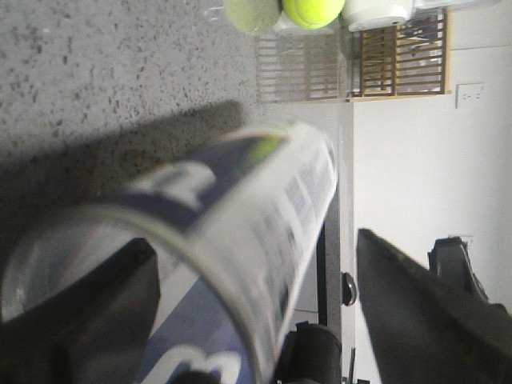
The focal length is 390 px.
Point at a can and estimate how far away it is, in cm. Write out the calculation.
Position in the image: (230, 216)
Endpoints: (81, 205), (301, 279)
Apparent size = √((301 − 81)² + (279 − 205)²) = 232 px
Actual size ≈ 7.7 cm
Distance from the camera = focal length × actual size / apparent size = 390 × 7.7 / 232 = 12.9 cm
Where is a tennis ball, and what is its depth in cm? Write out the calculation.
Position in the image: (308, 14)
Endpoints: (287, 14), (338, 14)
Apparent size = 338 − 287 = 51 px
Actual size ≈ 4.8 cm
Distance from the camera = focal length × actual size / apparent size = 390 × 4.8 / 51 = 36.7 cm
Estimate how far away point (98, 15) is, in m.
0.14
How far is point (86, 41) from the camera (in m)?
0.13
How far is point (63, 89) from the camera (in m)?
0.12
